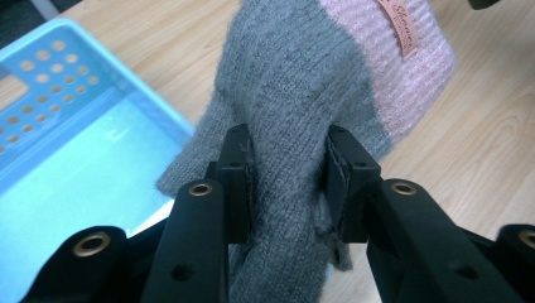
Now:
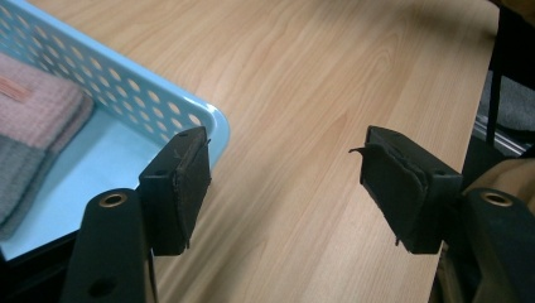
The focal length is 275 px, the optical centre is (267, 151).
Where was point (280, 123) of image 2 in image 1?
hidden
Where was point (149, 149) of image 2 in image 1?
hidden
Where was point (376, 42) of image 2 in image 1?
[503, 105]
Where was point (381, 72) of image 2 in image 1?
[503, 147]
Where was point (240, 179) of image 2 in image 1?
hidden
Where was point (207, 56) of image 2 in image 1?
hidden
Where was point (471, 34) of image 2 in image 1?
out of view
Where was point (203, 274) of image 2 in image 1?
out of view
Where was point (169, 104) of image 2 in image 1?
moved
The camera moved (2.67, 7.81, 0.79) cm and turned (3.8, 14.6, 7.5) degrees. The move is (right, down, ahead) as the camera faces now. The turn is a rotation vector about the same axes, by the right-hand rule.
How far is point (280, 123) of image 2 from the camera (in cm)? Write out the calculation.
In image 1: hidden, so can't triangulate
Depth by eye ≈ 25.4 cm
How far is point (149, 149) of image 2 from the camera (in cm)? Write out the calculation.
In image 1: hidden, so can't triangulate
Depth by eye ≈ 22.0 cm
